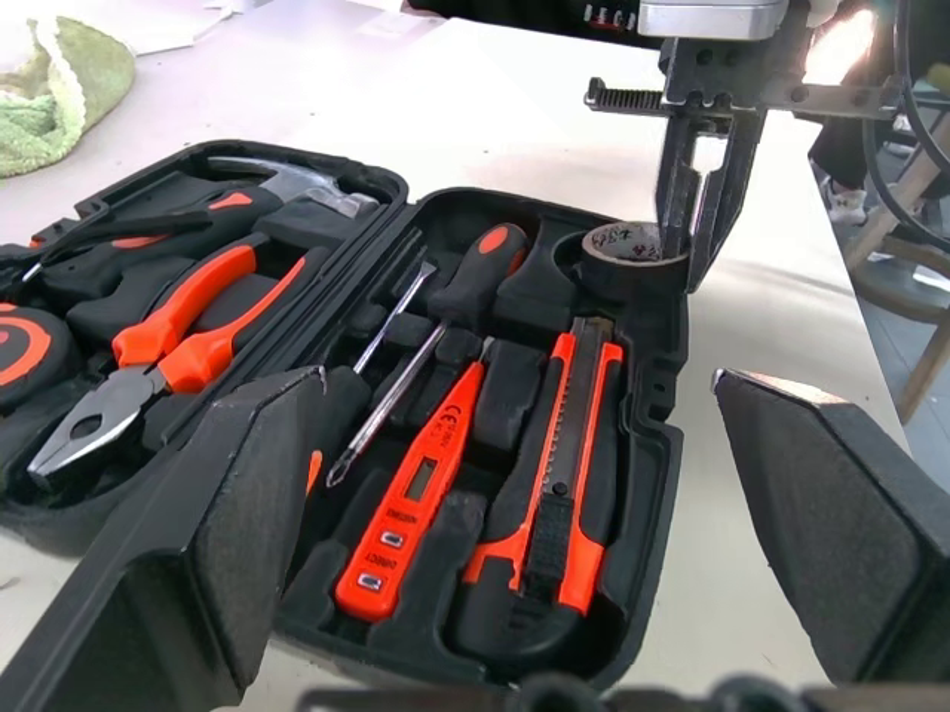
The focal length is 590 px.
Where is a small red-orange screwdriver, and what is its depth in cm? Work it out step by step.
Location: (408, 497)
Opposite edges: (394, 477), (441, 501)
Size in pixels = sqrt((441 - 394)^2 + (501 - 477)^2) = 53 px
Physical size: about 1.7 cm
Depth = focal length * physical size / size in pixels = 590 * 1.7 / 53 = 18.9 cm
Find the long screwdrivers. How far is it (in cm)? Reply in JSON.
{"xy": [481, 278], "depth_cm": 26.2}
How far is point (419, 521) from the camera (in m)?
0.175
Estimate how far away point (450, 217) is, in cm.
31.4
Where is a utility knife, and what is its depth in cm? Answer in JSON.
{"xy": [563, 469], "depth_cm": 19.3}
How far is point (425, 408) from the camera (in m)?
0.213
